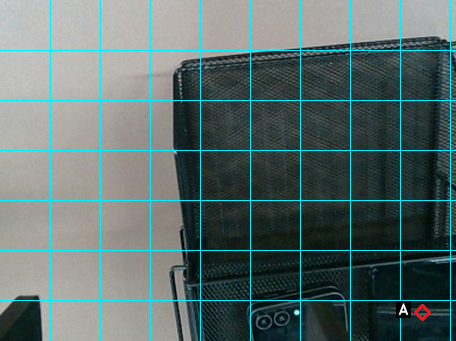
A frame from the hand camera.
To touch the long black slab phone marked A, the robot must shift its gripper one hundred seventy-two millimetres to the right, eighty-four millimetres down and one hundred sixty millimetres forward.
